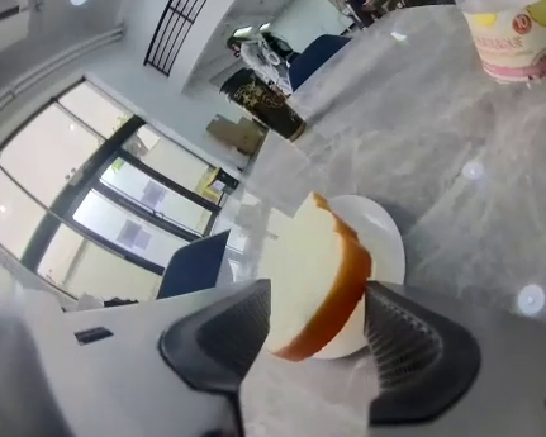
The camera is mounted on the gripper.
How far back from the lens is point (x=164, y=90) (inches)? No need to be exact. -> 140 inches, roughly.
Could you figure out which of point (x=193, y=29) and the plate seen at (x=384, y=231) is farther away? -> Point (x=193, y=29) is further.
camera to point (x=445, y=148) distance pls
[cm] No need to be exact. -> Depth: 11 centimetres.
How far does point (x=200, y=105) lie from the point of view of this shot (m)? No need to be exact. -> Close to 4.07 metres.
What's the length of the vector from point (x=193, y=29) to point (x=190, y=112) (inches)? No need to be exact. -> approx 69 inches
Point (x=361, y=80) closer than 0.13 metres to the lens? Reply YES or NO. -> NO
